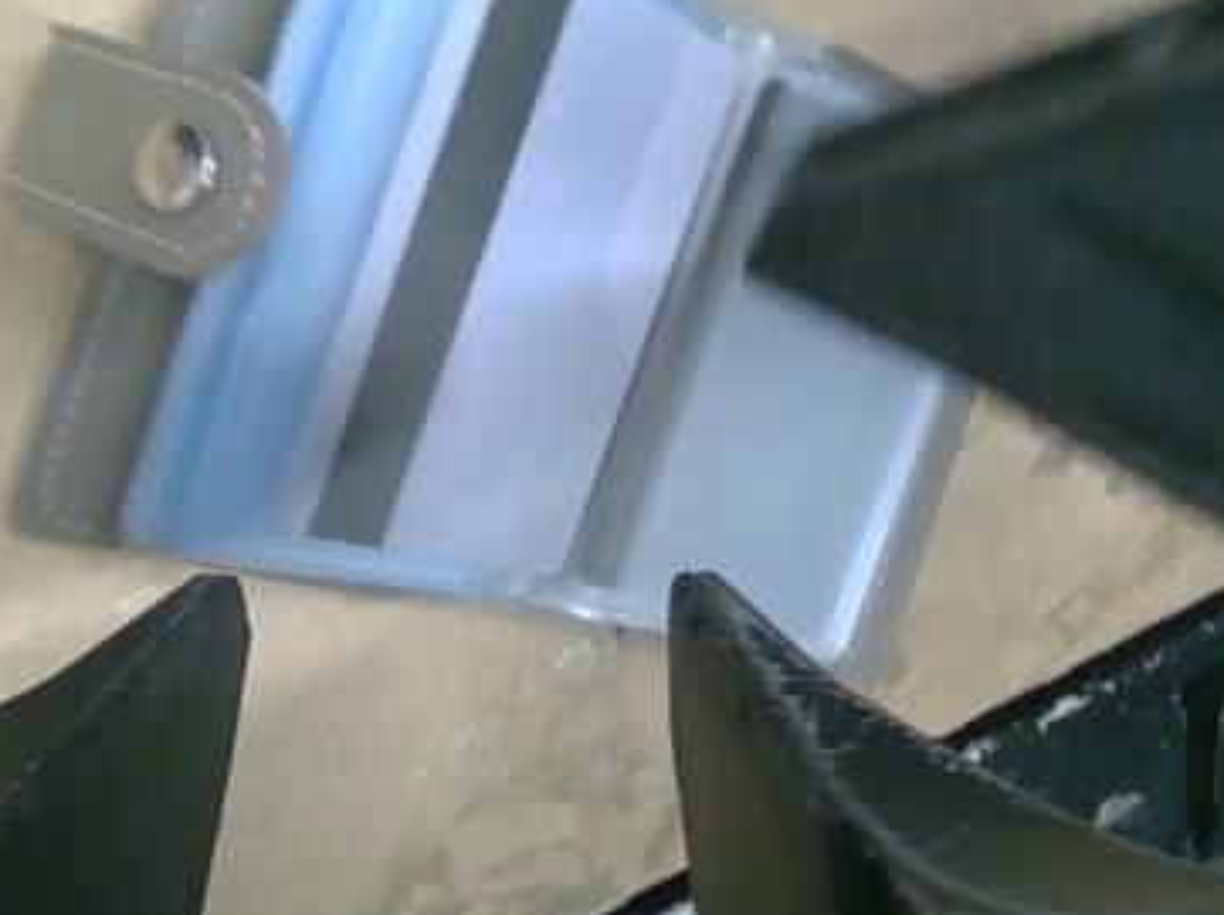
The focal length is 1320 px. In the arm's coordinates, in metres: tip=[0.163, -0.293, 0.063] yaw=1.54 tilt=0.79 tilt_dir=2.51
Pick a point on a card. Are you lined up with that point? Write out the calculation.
Card: at (527, 282)
Spot straight below the gripper: (326, 515)
Gap right in the image ≈ 0.030 m
Gap up in the image ≈ 0.030 m
Image right, in the arm's axes = (cos(yaw), sin(yaw)) = (cos(1.54), sin(1.54)) = (0.031, 1.000)
Image up, in the arm's axes = (-sin(yaw), cos(yaw)) = (-1.000, 0.031)
Move = gap right × image right + gap up × image up = 0.030 × (0.031, 1.000) + 0.030 × (-1.000, 0.031) = (-0.029, 0.031) m
New position = tip + move = (0.163, -0.293) + (-0.029, 0.031) = (0.134, -0.262) m
Length of the move = √((-0.029)² + 0.031²) = 0.042 m
Lined up (within 0.02 m)? 0.042 ≥ 0.02, so no
